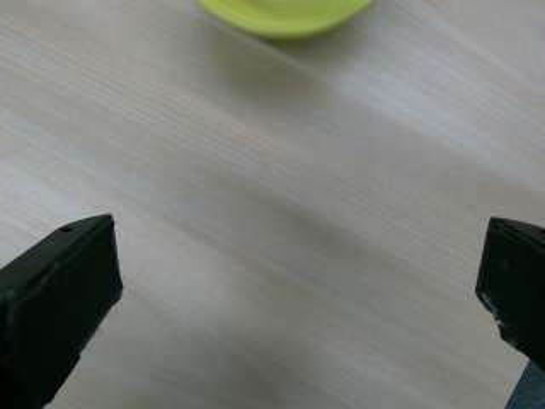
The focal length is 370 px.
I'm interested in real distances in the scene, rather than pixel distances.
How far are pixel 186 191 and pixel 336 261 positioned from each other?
0.071 m

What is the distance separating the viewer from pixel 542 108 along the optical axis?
0.532 ft

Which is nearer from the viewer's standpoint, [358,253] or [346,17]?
[346,17]

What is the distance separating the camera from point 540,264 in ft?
0.235

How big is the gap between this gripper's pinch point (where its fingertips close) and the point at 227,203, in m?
0.054

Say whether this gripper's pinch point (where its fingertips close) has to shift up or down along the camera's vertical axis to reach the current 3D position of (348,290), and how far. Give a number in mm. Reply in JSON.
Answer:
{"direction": "down", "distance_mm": 31}

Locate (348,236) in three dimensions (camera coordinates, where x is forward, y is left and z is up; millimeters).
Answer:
(160, -33, -14)

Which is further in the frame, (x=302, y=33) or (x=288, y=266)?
(x=288, y=266)

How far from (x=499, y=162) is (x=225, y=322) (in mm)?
137

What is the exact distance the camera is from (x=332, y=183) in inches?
6.31

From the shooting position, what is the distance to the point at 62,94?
0.159 m

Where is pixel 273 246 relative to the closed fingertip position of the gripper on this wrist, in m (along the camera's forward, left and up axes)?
(0.047, 0.006, -0.012)

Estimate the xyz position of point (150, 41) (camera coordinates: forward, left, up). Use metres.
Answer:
(0.159, 0.053, 0.071)

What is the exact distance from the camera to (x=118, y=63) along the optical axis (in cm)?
15.9

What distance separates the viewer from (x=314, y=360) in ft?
0.523

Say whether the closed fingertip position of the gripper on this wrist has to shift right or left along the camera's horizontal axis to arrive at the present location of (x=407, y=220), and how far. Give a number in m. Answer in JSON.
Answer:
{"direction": "right", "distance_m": 0.052}

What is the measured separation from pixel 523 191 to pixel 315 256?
3.72 inches

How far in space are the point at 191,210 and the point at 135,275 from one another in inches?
1.46

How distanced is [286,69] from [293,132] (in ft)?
0.090

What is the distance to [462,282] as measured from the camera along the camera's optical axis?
0.160 meters

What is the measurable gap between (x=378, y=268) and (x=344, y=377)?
49mm

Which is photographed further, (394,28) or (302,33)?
(394,28)

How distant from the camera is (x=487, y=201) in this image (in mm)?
161

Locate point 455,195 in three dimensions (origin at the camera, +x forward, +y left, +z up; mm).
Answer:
(161, -79, 4)

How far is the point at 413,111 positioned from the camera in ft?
0.529
